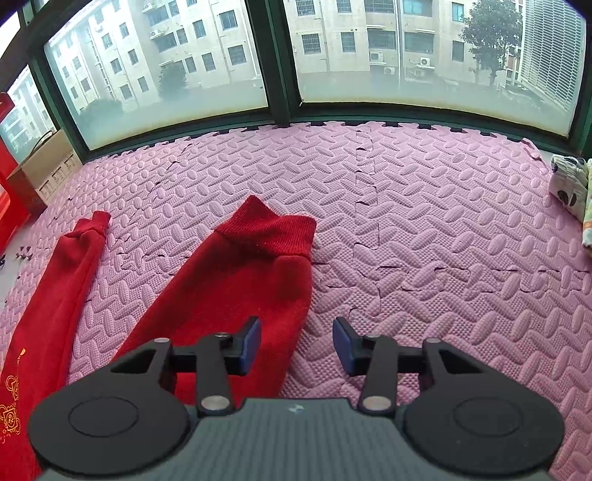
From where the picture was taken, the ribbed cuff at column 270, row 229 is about 215 mm away.
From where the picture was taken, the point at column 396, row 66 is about 343 mm away.
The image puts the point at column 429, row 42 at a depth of 293 mm.
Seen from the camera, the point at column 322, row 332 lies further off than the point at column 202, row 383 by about 121 mm.
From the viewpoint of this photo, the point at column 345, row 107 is 407 mm away.
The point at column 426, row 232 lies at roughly 226 mm from the camera.
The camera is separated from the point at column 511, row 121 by 336 mm.
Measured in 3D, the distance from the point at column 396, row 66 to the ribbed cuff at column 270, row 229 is 360 mm.
